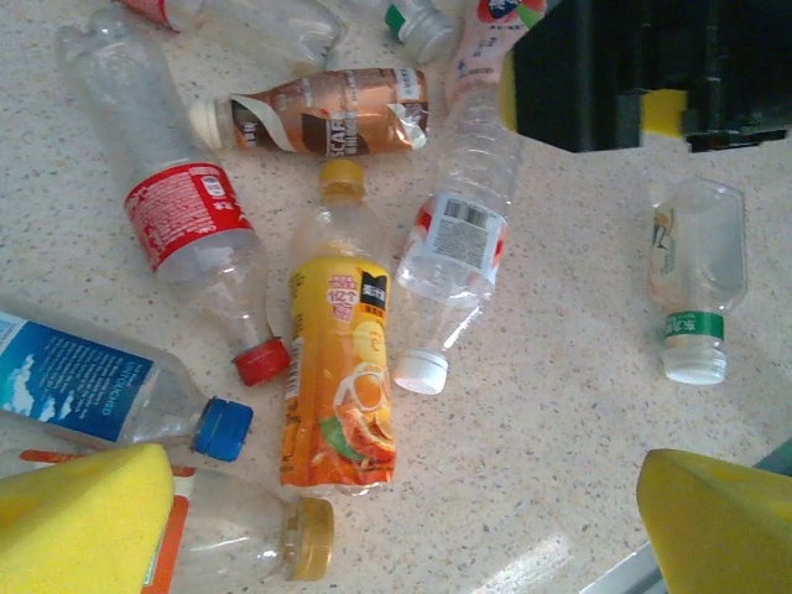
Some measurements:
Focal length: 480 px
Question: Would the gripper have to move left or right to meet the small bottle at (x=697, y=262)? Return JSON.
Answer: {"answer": "right"}

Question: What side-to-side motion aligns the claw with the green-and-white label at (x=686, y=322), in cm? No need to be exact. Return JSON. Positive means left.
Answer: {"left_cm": -22}

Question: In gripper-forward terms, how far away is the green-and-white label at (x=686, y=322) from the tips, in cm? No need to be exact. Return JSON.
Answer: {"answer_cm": 25}

